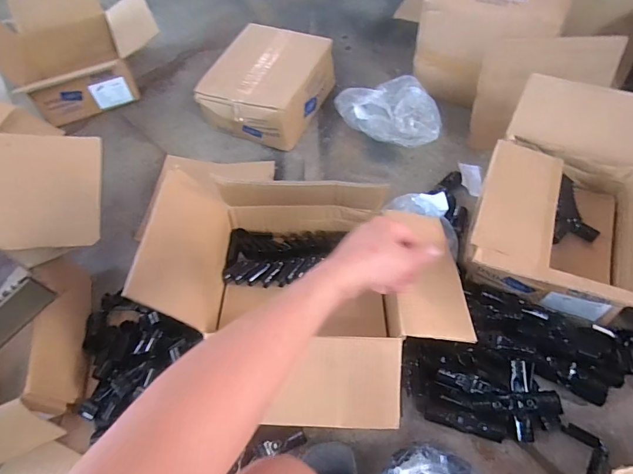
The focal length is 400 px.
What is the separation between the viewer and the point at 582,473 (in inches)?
25.23

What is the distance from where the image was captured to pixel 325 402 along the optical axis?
60.5cm

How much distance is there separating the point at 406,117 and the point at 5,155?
3.082ft

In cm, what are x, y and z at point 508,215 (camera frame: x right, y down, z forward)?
(37.8, -4.3, 78.4)

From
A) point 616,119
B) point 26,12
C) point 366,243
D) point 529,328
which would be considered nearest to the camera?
point 366,243

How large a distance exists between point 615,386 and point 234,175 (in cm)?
87.0

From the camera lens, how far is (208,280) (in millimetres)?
708

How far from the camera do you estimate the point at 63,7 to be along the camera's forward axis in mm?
1418

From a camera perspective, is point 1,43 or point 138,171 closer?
point 138,171

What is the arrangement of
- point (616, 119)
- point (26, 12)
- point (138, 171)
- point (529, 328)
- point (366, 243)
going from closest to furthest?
1. point (366, 243)
2. point (529, 328)
3. point (616, 119)
4. point (138, 171)
5. point (26, 12)

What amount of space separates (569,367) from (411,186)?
21.01 inches

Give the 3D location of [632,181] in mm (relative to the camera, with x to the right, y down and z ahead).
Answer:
(646, -113, 812)

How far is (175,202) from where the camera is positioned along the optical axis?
0.67 metres

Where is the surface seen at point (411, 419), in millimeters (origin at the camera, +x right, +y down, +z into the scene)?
(169, 323, 703)

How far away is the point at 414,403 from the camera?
708mm

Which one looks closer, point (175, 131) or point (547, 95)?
point (547, 95)

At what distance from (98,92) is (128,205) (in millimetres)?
445

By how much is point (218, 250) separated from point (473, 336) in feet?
1.56

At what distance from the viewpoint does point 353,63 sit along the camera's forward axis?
1.34 metres

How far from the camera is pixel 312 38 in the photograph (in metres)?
1.15

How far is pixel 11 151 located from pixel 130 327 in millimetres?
500

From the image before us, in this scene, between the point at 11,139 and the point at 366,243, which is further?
the point at 11,139

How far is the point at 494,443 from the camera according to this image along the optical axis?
2.246ft
